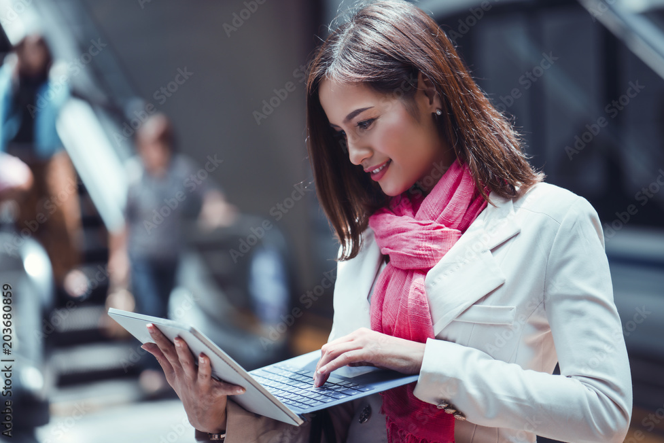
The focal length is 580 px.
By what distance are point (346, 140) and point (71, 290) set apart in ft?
12.5

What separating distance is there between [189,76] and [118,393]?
4849 mm

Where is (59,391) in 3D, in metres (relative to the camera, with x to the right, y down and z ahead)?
(-2.04, 1.27, 4.32)

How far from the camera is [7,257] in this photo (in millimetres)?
3667

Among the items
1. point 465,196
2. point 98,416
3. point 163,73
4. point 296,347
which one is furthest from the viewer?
point 163,73

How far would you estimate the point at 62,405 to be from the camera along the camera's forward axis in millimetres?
4117

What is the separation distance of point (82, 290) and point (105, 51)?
2.67m

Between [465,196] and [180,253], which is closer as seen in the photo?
[465,196]

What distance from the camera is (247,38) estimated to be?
826 cm

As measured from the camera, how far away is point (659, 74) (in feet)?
13.6

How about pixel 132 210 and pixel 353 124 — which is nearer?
pixel 353 124

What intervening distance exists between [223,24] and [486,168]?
7513mm

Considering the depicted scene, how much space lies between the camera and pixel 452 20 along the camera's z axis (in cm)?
580

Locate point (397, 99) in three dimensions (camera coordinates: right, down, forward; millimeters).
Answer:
(154, -288, 1361)

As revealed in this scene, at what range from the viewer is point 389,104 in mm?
1359

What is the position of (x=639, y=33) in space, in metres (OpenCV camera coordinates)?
(2.19, -1.34, 4.11)

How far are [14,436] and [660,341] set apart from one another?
162 inches

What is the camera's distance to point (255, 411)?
1262 millimetres

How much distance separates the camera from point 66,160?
4.95 meters

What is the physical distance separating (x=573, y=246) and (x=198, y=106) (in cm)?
742

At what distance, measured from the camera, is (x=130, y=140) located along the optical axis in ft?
18.2

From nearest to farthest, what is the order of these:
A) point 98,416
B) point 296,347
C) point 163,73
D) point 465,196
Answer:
point 465,196 → point 98,416 → point 296,347 → point 163,73

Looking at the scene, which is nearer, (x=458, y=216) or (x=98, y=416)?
(x=458, y=216)
